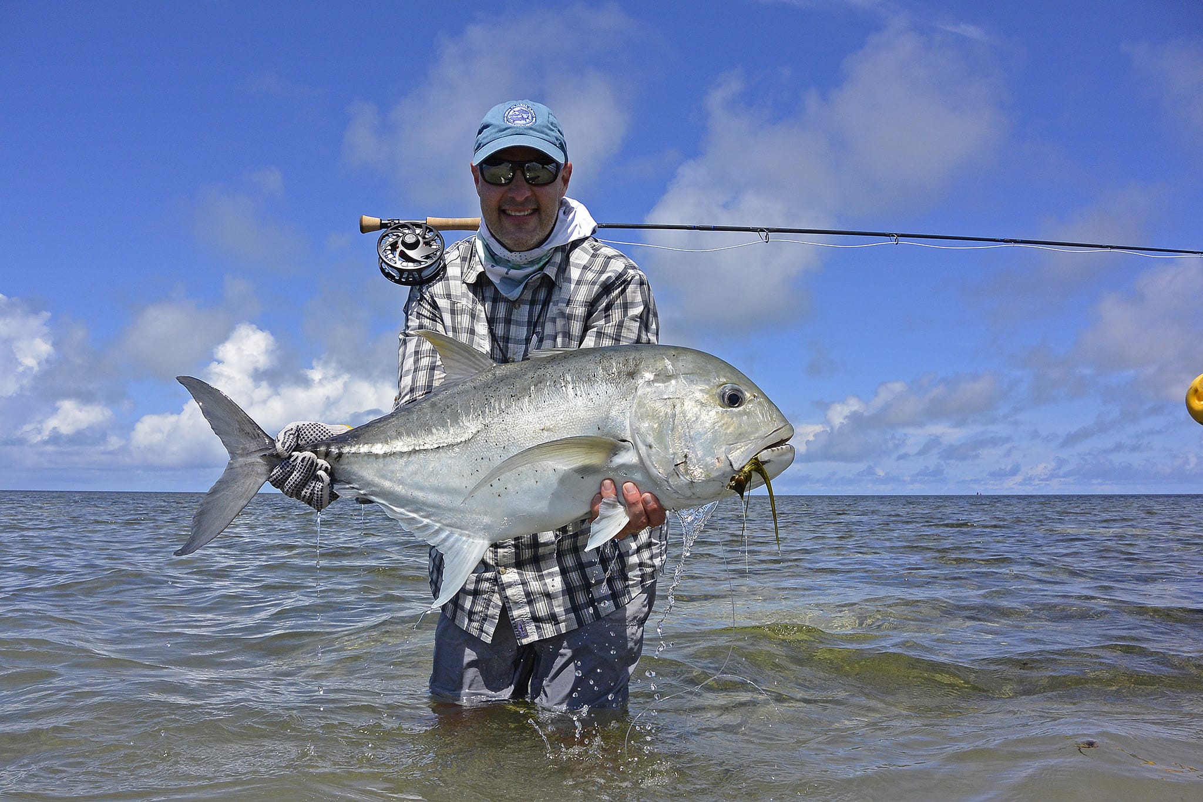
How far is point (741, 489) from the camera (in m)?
2.555
